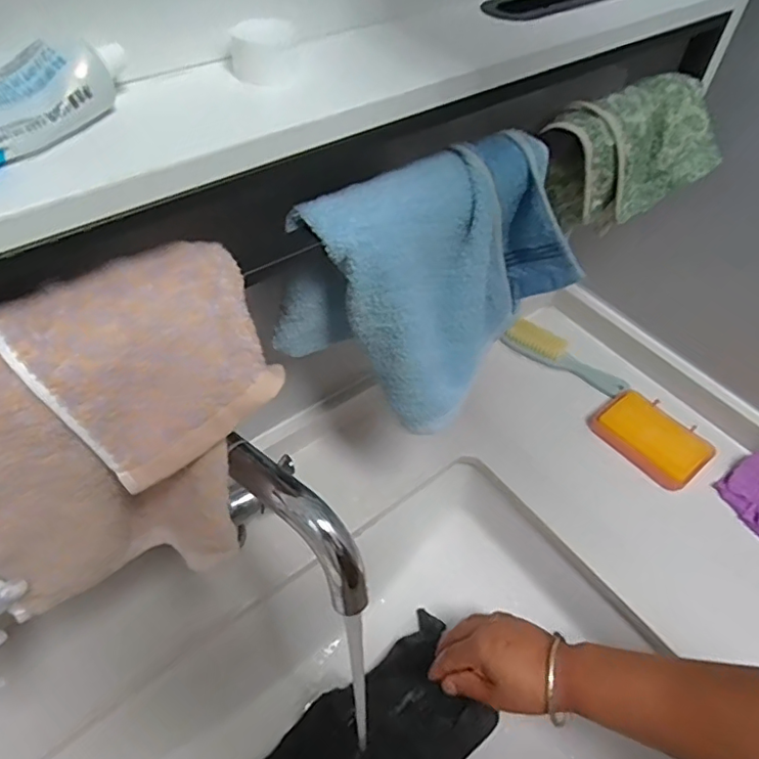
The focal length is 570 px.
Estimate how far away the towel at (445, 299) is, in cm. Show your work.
Endpoints: (294, 281), (577, 281)
True span ≈ 20.0 cm
Span in the image = 577 - 294 = 283 px
Distance = focal length · true span / span in the image = 570 · 20.0 / 283 = 40.3 cm
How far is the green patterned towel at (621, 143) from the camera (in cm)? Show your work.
Endpoints: (546, 191), (713, 134)
True span ≈ 14.6 cm
Span in the image = √((713 - 546)² + (191 - 134)²) = 176 px
Distance = focal length · true span / span in the image = 570 · 14.6 / 176 = 47.3 cm
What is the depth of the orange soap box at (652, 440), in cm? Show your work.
Endpoints: (605, 403), (696, 475)
True span ≈ 12.9 cm
Span in the image = √((696 - 605)² + (475 - 403)²) = 116 px
Distance = focal length · true span / span in the image = 570 · 12.9 / 116 = 63.4 cm
